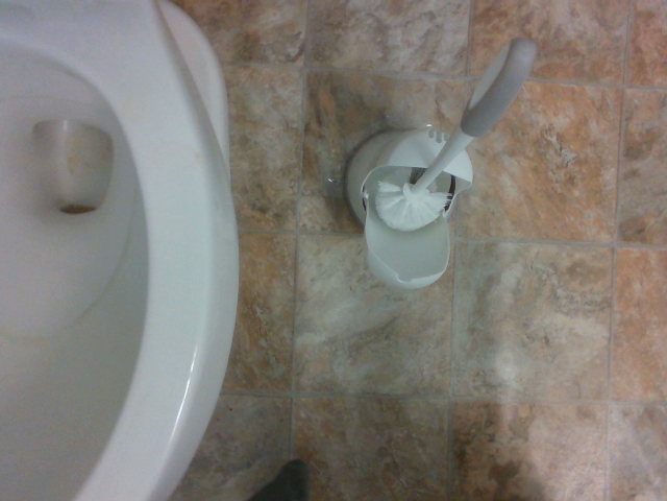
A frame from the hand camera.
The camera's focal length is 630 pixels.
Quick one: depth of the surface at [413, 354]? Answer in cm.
78.8 cm
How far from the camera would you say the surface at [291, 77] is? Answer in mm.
777 mm
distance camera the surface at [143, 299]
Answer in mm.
421 mm
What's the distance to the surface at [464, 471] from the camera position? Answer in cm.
79.4 cm
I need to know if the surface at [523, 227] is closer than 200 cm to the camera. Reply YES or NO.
YES
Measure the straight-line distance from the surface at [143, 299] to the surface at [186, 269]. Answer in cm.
4.5 cm
